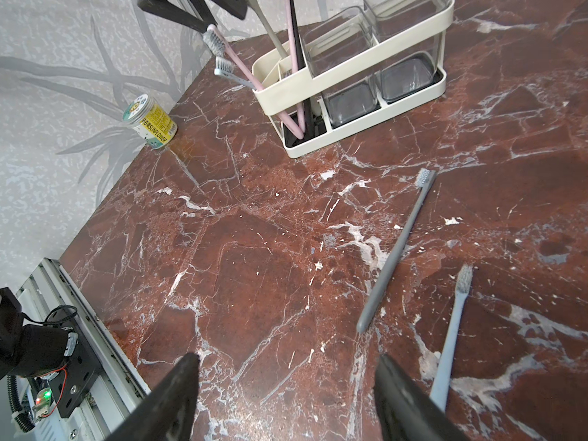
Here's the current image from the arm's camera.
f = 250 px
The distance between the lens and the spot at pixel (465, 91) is 12.8 inches.
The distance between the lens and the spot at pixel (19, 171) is 20.2 inches.
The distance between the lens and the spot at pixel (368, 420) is 8.3 inches.
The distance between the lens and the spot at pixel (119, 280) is 16.7 inches.
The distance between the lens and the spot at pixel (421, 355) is 8.5 inches.
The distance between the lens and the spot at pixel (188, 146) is 21.4 inches.
